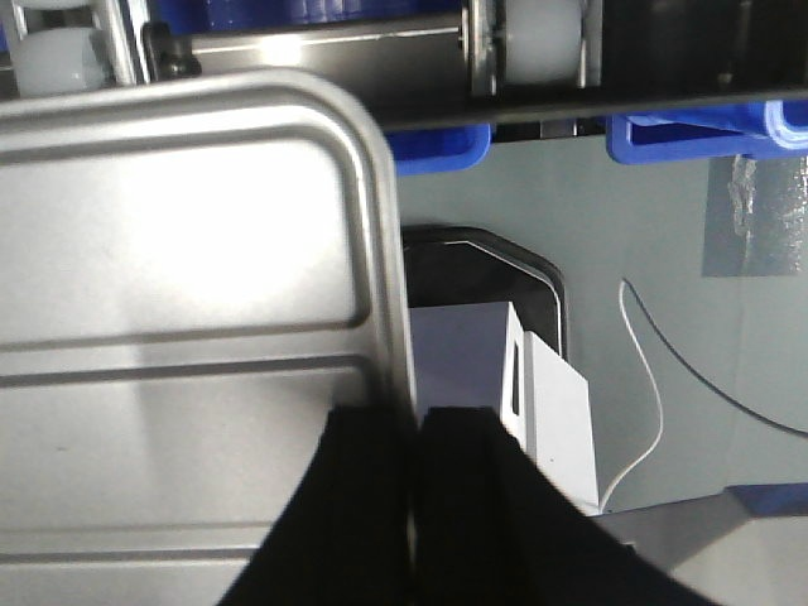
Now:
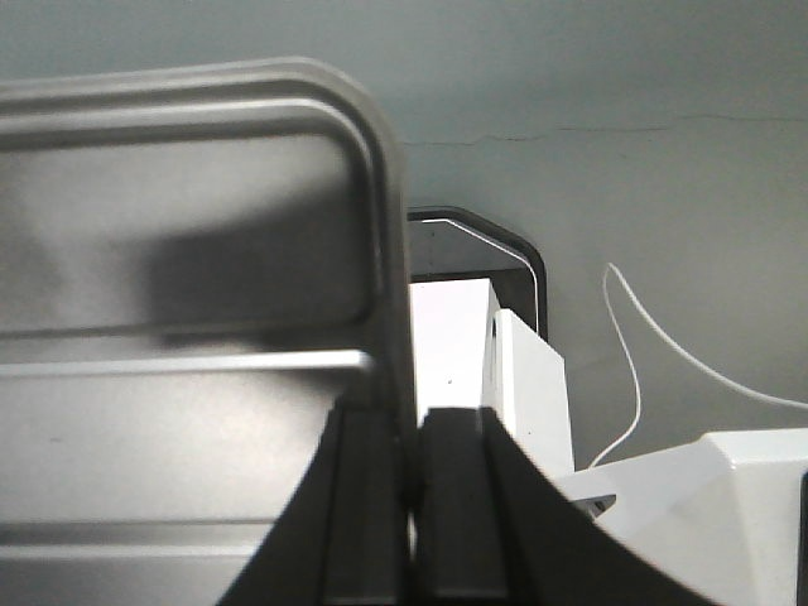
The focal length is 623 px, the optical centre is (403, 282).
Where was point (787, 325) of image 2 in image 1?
out of view
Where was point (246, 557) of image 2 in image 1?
hidden
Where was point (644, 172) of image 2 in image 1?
[677, 198]
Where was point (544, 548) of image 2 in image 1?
on the gripper
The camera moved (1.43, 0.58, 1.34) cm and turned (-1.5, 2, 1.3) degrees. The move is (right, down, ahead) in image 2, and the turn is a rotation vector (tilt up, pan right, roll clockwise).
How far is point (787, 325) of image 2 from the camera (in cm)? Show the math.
In image 1: out of view, so can't triangulate
Depth ≈ 103.0 cm
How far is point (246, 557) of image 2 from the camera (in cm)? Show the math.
In image 1: hidden, so can't triangulate
Depth ≈ 15.4 cm
